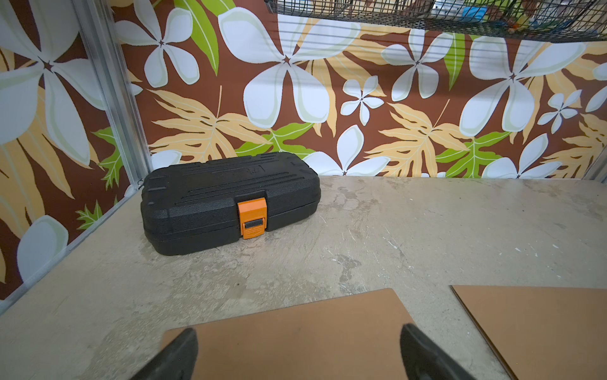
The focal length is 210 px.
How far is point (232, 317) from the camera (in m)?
0.211
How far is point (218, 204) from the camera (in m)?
0.260
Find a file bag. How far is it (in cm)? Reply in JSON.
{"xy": [229, 197], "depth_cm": 26.9}
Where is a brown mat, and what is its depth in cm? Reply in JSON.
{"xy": [289, 309], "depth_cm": 22.1}
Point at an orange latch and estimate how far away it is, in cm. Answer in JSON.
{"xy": [252, 217], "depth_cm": 28.0}
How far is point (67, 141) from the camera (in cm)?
32.2
